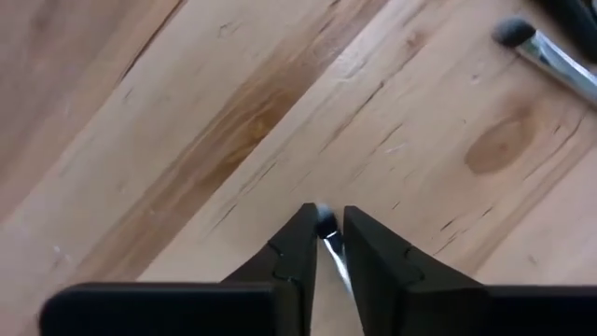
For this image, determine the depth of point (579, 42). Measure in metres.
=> Roughly 0.099 metres
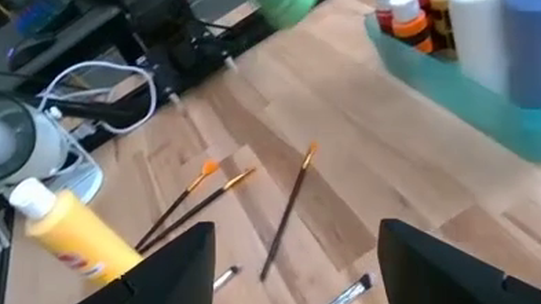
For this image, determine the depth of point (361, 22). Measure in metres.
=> Roughly 0.649 metres
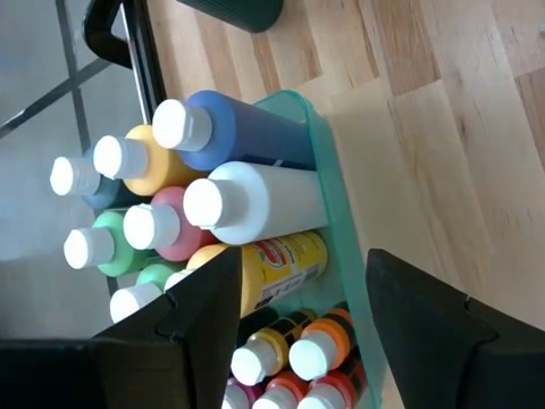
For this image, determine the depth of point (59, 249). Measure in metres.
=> Roughly 1.978 metres
